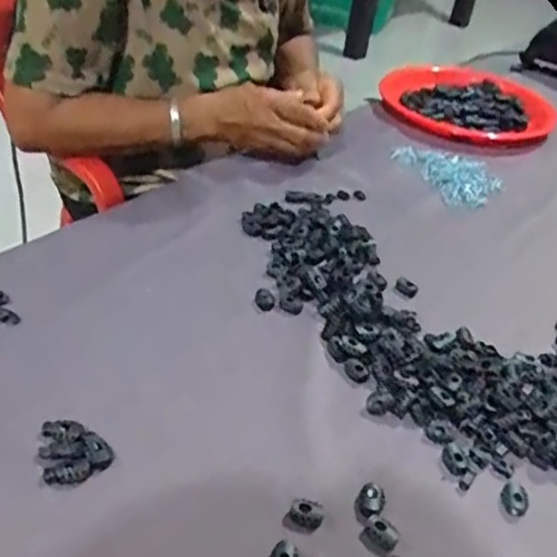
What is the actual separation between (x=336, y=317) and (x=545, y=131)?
0.58 m

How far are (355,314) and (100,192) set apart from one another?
39.1cm

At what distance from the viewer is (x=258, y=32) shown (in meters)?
0.89

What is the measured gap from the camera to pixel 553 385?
518mm

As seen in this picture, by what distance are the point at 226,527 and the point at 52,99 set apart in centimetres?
53.6

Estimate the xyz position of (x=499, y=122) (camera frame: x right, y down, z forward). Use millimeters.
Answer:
(335, -236, 985)

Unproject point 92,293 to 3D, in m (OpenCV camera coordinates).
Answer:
(-0.166, 0.013, 0.572)

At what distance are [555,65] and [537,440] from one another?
94.4 cm

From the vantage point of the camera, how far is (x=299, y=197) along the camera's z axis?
0.74 meters

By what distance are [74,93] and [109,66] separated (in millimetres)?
58

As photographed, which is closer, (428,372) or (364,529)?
(364,529)

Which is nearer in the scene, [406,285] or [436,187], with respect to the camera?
[406,285]

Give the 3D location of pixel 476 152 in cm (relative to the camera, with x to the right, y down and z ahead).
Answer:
(27.7, -17.6, 90.7)

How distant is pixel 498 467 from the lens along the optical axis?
0.47 m

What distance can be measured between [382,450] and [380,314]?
0.14 m

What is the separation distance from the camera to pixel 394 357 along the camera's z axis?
1.720ft

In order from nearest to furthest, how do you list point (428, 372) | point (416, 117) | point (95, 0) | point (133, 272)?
point (428, 372)
point (133, 272)
point (95, 0)
point (416, 117)

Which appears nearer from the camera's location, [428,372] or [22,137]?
[428,372]

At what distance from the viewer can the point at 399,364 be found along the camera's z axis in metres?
0.52

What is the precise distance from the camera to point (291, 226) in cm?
68.6

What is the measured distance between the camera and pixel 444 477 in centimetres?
45.8

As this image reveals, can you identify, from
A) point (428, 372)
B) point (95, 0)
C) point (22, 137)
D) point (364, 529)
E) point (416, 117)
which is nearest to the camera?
point (364, 529)

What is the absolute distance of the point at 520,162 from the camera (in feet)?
2.96
